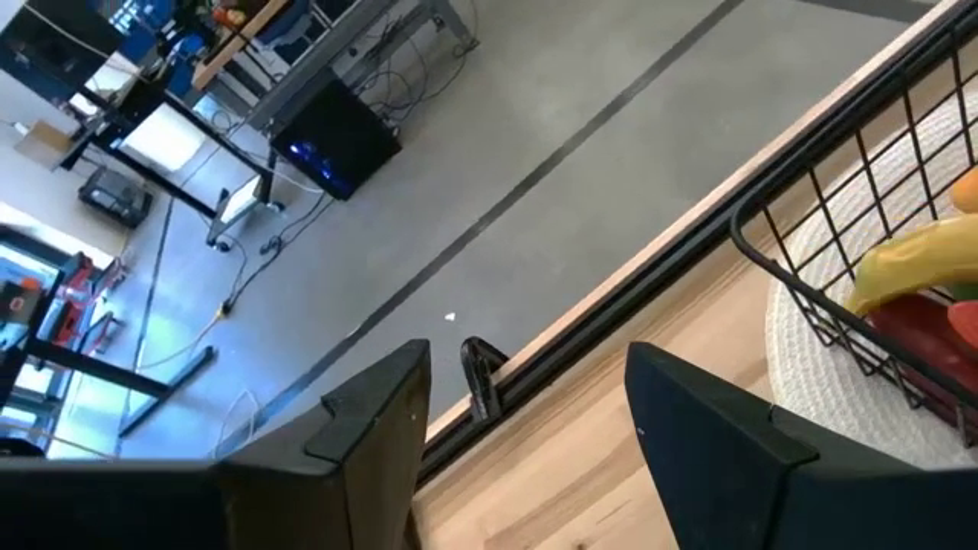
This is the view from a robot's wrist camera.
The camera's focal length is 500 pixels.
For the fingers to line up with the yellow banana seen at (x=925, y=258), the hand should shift 209 mm to the right.
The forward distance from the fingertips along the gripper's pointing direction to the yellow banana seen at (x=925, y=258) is 141 mm.
